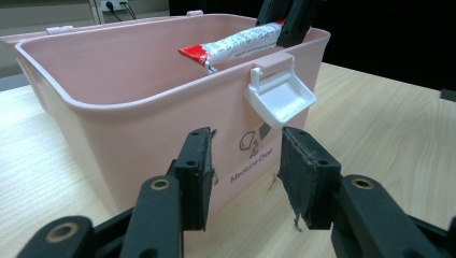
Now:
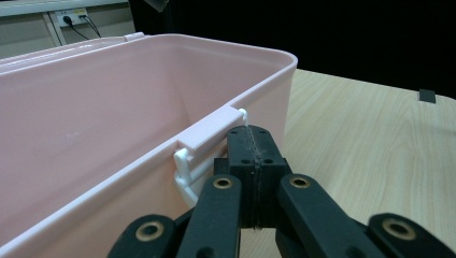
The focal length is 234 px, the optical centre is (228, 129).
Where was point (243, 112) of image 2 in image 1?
[292, 58]
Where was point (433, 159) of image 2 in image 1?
[444, 144]
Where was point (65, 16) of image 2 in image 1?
[107, 2]
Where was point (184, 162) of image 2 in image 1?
[258, 75]
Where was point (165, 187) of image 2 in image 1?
[238, 96]
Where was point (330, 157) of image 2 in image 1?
[349, 132]
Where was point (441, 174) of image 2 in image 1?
[448, 155]
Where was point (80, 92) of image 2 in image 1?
[152, 51]
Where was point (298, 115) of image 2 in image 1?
[323, 99]
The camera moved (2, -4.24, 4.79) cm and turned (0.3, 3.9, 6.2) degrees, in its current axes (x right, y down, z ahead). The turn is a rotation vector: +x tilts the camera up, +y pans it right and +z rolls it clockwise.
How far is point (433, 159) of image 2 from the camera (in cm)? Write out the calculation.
Match in image 1: (444, 144)
Lens distortion: small
Without the rotation = (444, 144) rotated by (-0.3, -3.9, -6.2) degrees = (417, 123)
Parallax in y = 123 - 159 = -36 px
Pixels from centre = 123 - 129 = -6 px
Depth = (focal length · move down - pixels from centre · move ahead) / parallax = (234 · (-4.24) - (-6) · 4.79) / (-36) = (-992.16 - (-28.74)) / (-36) = -963.42 / (-36) = 26.8 cm
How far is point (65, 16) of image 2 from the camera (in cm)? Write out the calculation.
Match in image 1: (107, 2)
Lens distortion: small
Without the rotation = (107, 2) rotated by (-0.3, -3.9, -6.2) degrees = (73, 14)
Parallax in x = 73 - 65 = 8 px, too small to triangulate
Depth by eye ≈ 132.5 cm
